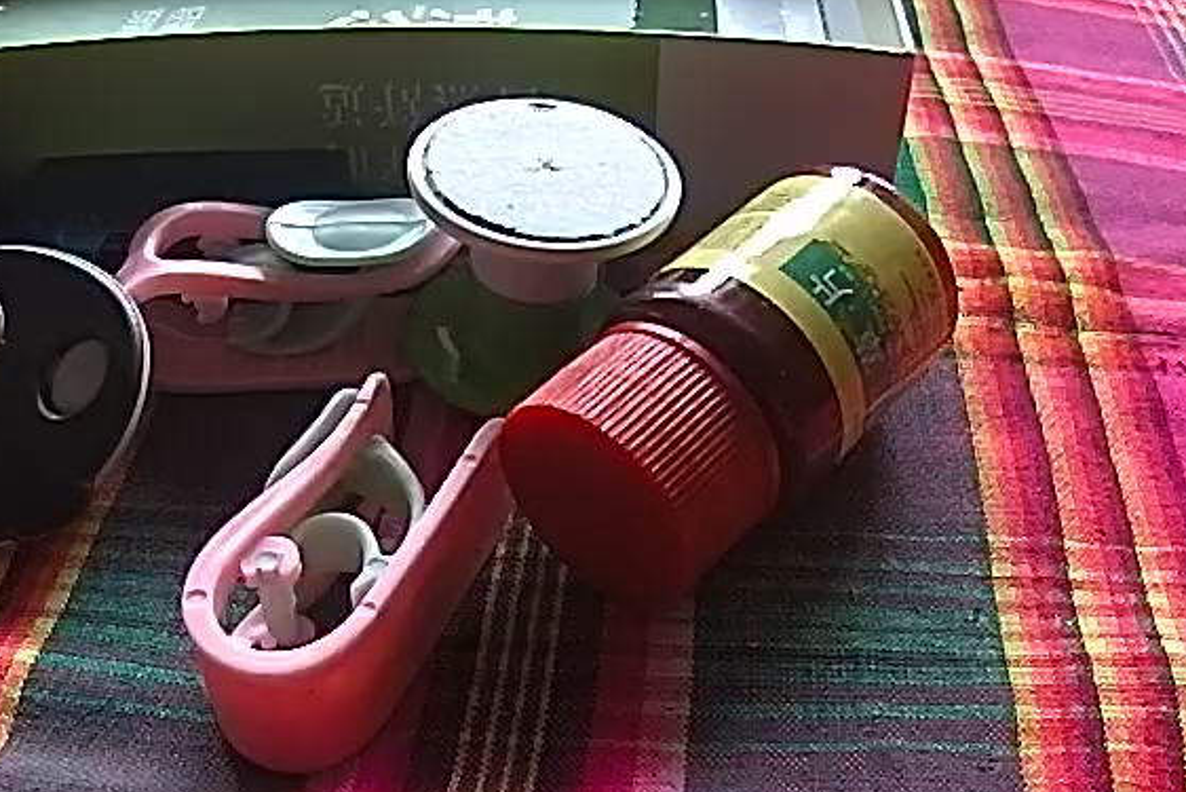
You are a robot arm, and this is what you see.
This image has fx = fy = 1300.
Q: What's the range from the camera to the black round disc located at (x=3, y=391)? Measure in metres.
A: 0.156 m
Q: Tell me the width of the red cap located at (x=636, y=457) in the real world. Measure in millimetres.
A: 28 mm
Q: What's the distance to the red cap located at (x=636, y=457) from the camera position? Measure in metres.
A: 0.131 m
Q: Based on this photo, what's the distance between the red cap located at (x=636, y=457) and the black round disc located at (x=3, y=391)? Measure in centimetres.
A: 8.4 cm
